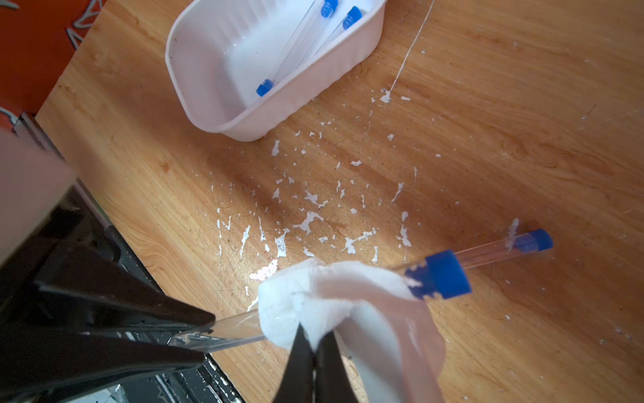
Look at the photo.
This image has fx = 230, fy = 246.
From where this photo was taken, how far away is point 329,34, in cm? ~28.2 cm.
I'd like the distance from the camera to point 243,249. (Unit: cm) ~27.5 cm.
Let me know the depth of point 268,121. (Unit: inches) ~10.2 in.
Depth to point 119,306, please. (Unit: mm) ~104 mm.
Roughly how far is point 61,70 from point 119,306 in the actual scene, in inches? ~25.0 in.
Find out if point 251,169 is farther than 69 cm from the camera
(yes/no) No.
